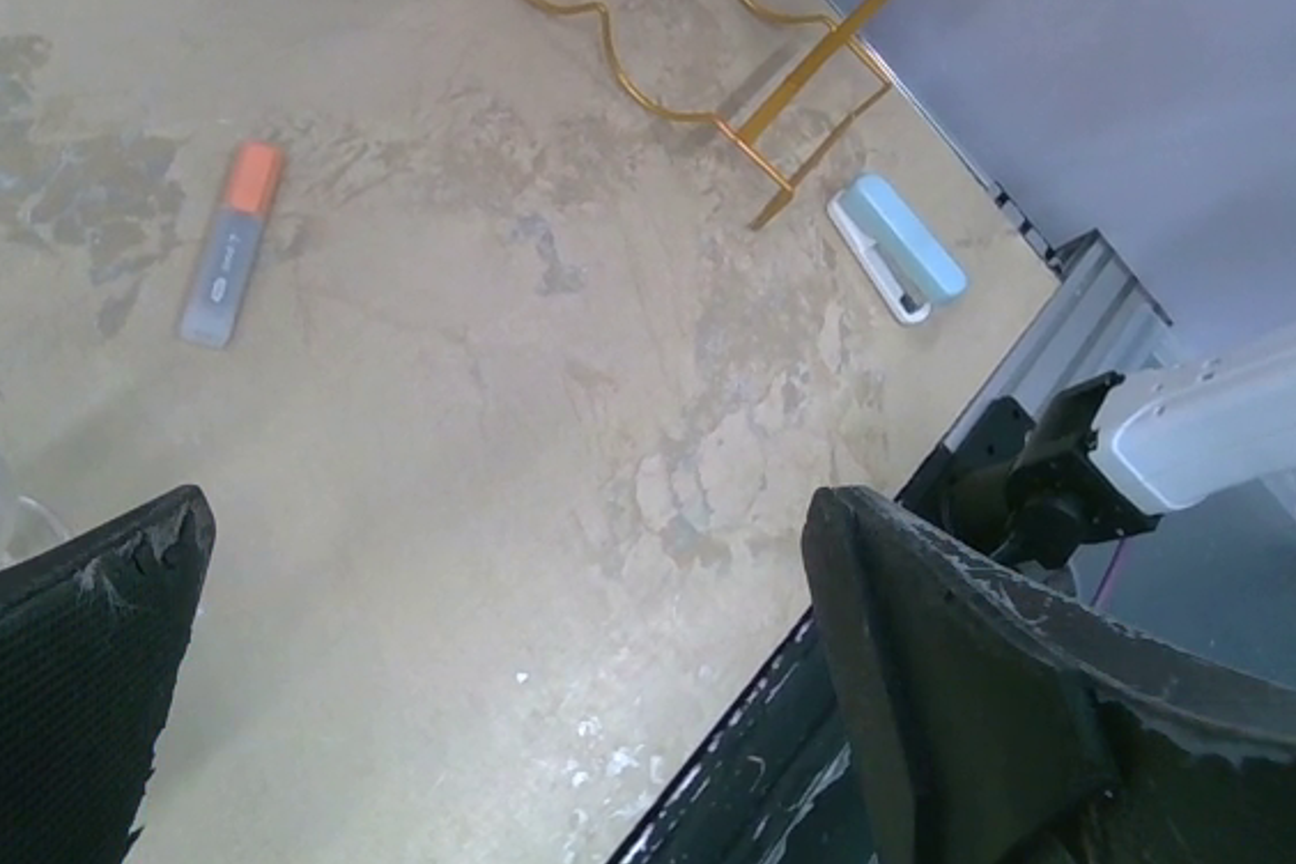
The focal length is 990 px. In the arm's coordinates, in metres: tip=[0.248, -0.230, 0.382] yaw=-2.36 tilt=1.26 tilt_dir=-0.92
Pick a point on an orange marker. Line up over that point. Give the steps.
Orange marker: at (210, 318)
Going straight down, the gripper lands at: (269, 678)
Error right in the picture: about -0.050 m
Error up in the picture: about 0.171 m
Picture right, in the arm's axes = (cos(yaw), sin(yaw)) = (cos(-2.36), sin(-2.36)) = (-0.710, -0.704)
Picture up, in the arm's axes = (-sin(yaw), cos(yaw)) = (0.704, -0.710)
Move = error right * picture right + error up * picture up = -0.050 * (-0.710, -0.704) + 0.171 * (0.704, -0.710) = (0.156, -0.086) m
Goal = tip + move = (0.248, -0.230) + (0.156, -0.086) = (0.404, -0.316) m
Length of the move = sqrt(0.156^2 + (-0.086)^2) = 0.178 m
Already lined up (within 0.02 m)? 0.178 >= 0.02, so no
